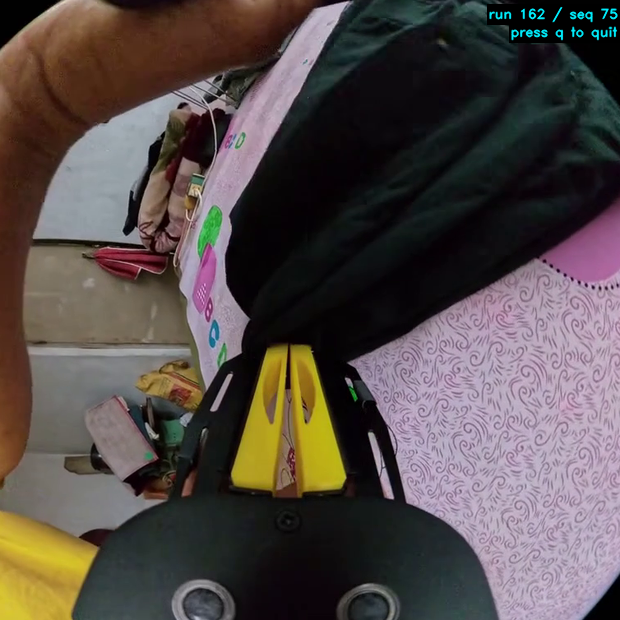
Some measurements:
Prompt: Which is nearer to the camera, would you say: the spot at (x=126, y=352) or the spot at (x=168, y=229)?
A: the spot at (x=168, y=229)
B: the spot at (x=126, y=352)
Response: A

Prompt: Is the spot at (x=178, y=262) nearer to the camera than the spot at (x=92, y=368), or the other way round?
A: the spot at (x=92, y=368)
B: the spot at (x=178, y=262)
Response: B

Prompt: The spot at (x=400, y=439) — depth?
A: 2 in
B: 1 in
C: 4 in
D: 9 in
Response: C

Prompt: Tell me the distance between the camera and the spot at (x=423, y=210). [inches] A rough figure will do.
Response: 4 in.

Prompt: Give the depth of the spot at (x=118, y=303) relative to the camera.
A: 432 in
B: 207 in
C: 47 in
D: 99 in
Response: C

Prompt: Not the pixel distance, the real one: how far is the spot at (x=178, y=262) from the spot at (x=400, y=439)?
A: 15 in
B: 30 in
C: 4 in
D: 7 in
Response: B

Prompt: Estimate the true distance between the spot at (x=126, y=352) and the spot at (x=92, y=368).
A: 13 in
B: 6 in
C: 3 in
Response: A

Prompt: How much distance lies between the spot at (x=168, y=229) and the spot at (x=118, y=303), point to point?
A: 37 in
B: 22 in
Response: A

